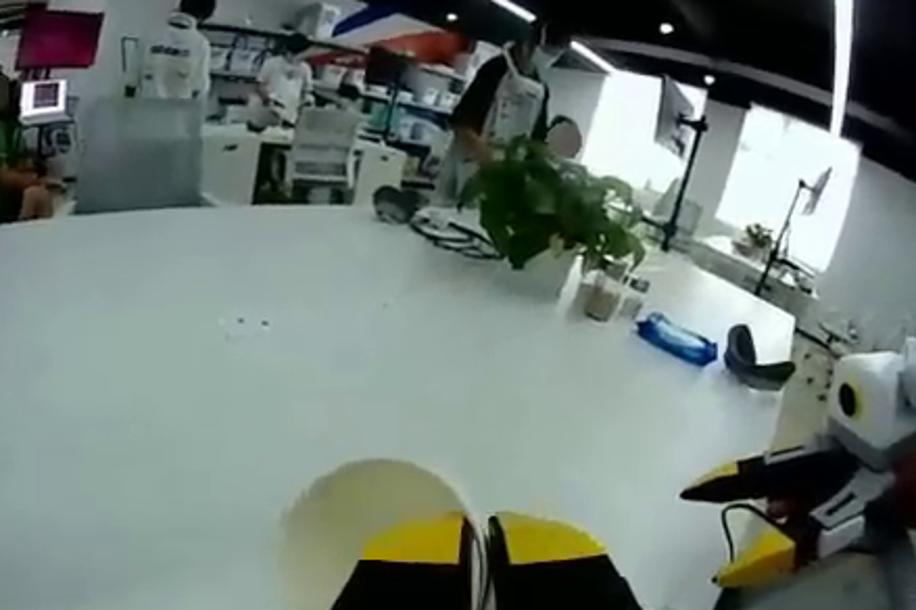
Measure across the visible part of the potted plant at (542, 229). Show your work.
Real span ≈ 26.8 cm
Endpoints: (507, 260), (606, 175)
Apparent span = √((606 - 507)² + (260 - 175)²) = 130 px
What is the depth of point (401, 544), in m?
0.091
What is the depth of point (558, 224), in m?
0.824
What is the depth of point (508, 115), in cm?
150.5
